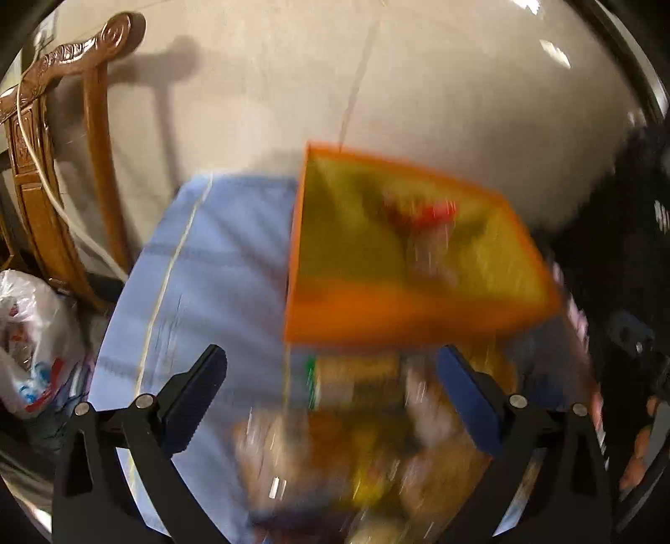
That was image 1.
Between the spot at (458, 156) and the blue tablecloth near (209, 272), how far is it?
approximately 15.7 in

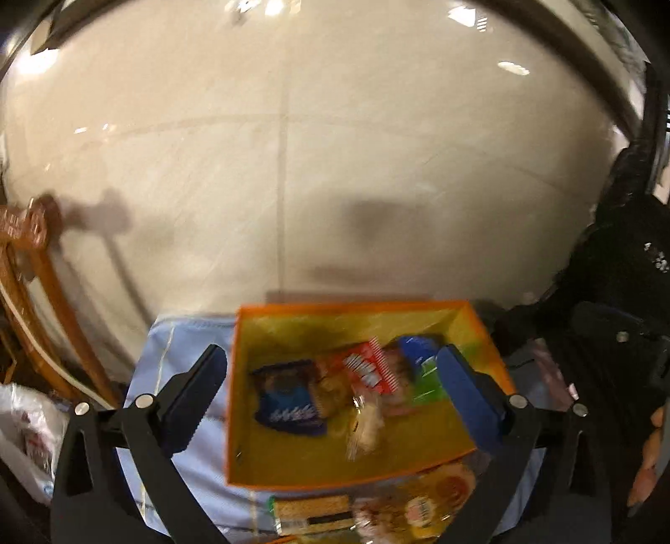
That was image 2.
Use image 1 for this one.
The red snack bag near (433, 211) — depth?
approximately 13.8 in

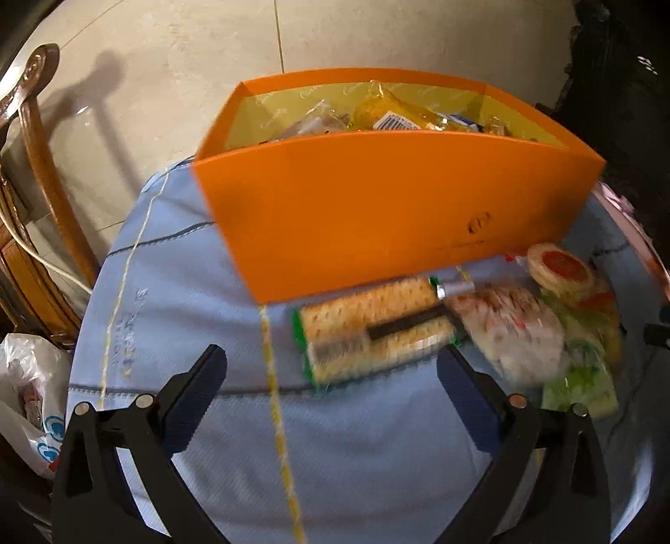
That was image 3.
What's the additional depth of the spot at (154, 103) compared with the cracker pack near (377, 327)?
approximately 4.3 in

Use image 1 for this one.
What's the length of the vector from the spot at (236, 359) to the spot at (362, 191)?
approximately 10.3 in

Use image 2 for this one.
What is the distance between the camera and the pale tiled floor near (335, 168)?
approximately 10.2 in

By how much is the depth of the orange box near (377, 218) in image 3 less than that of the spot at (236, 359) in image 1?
4.3 in

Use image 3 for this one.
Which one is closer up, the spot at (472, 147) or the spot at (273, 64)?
the spot at (472, 147)

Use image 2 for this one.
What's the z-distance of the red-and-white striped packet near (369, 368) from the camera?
approximately 13.9 in

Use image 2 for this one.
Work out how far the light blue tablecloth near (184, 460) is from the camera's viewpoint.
approximately 9.3 in

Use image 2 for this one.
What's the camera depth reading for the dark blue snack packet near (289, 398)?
approximately 12.1 in

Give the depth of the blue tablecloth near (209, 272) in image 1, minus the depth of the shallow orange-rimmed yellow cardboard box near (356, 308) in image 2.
-1.8 in

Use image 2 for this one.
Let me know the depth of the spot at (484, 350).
approximately 12.4 in

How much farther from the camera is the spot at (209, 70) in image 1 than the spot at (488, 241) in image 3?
2.7 in

